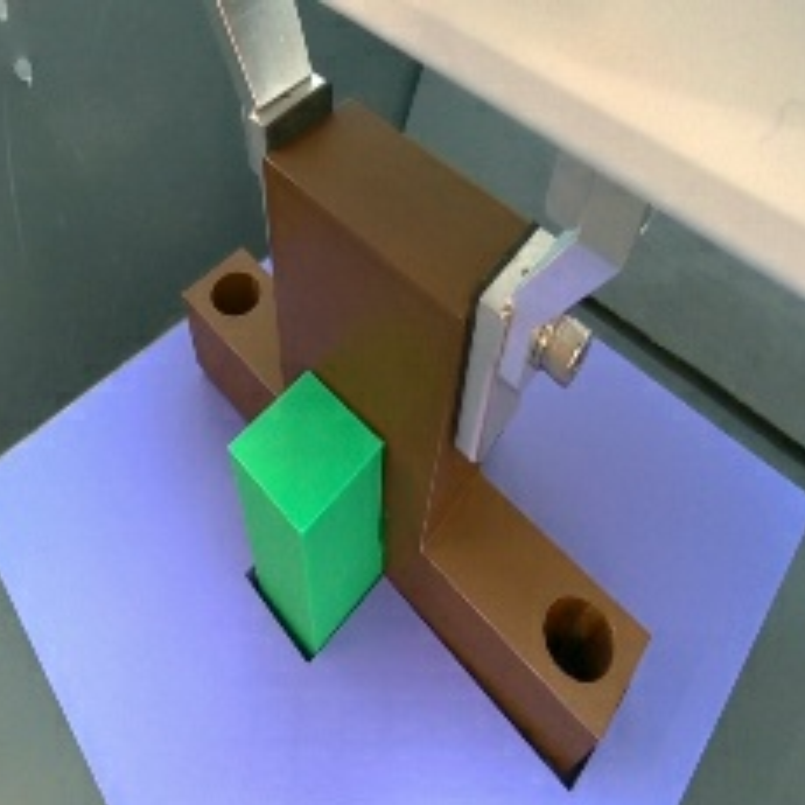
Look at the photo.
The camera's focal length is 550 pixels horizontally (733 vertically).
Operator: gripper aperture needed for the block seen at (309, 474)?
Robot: 3.9 cm
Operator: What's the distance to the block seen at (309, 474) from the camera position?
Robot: 14.1 cm
